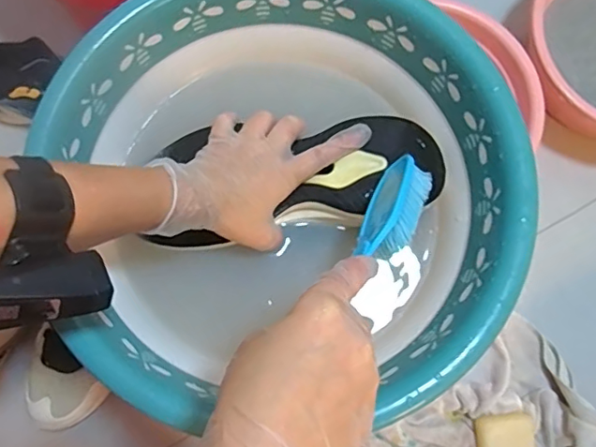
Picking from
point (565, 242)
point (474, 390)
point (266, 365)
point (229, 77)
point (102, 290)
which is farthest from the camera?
point (565, 242)

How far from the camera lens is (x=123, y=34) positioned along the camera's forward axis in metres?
0.42

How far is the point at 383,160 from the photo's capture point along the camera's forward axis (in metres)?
0.46

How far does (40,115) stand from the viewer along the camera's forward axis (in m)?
0.40

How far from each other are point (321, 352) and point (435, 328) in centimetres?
18.3

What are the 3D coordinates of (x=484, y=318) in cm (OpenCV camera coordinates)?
(12.8, 6.5, 37.6)

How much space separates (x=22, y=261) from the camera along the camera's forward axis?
0.932 ft

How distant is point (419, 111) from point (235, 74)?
0.17m

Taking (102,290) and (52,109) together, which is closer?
(102,290)

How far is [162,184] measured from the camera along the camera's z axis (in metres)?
0.36

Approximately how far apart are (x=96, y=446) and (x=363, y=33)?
0.61 m

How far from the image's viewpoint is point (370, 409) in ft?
0.86

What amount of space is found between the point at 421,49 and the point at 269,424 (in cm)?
34.0

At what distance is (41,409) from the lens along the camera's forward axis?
2.099ft

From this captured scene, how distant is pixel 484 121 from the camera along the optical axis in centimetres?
42.6

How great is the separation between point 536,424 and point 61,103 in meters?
0.68

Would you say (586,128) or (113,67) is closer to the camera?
(113,67)

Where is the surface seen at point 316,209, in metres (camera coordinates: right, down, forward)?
(0.015, -0.012, 0.462)

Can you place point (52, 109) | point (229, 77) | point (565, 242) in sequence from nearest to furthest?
point (52, 109) < point (229, 77) < point (565, 242)

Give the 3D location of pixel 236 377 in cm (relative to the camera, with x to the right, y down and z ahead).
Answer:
(-2.9, 7.2, 24.9)

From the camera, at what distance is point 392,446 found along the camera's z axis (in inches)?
27.41

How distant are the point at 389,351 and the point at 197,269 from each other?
7.11 inches
